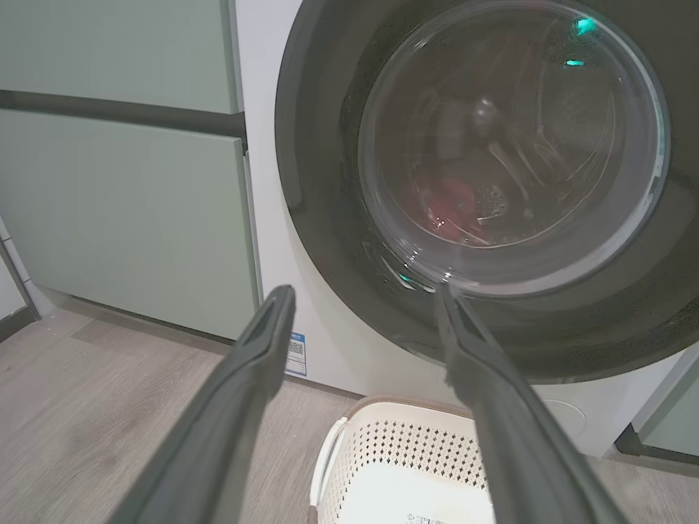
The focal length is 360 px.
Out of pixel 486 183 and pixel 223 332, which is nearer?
pixel 486 183

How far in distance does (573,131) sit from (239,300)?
21.82 inches

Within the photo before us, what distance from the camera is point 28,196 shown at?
2.301 ft

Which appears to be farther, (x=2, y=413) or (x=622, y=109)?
(x=2, y=413)

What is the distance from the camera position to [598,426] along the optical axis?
0.52 metres

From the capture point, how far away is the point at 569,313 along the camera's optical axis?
403mm

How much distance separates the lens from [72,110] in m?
0.55

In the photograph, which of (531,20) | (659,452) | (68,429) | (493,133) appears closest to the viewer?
(531,20)

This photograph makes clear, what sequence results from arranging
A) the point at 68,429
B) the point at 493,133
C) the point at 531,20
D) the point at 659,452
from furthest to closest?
the point at 68,429 → the point at 659,452 → the point at 493,133 → the point at 531,20

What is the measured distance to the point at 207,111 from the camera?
474mm

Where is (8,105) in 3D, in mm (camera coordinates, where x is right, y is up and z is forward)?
(-571, 263, 602)

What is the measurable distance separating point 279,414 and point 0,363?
647mm

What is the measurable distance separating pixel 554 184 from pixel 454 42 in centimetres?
18.8

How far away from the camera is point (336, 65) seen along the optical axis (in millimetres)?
359

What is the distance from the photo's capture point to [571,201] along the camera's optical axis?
386mm

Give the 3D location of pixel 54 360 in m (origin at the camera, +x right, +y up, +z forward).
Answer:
(-0.644, -0.216, 0.813)

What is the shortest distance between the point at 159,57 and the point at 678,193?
0.59 meters

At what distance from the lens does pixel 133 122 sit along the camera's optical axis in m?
0.53

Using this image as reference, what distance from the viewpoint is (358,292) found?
491 mm

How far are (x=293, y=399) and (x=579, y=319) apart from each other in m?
0.53

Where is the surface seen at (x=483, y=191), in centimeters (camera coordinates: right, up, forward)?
(16.3, 8.6, 42.3)

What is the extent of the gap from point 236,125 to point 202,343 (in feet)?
1.83

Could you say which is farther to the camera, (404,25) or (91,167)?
(91,167)
